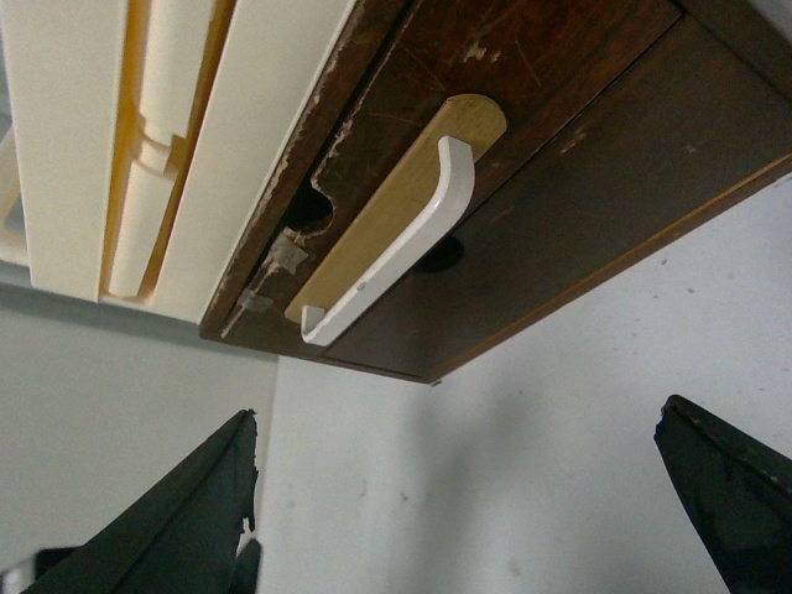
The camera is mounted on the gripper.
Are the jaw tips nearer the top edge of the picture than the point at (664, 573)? yes
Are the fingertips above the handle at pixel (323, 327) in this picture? no
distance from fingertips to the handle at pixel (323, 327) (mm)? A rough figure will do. roughly 196mm
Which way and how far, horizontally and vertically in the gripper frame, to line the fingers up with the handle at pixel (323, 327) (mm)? left 51mm / down 88mm
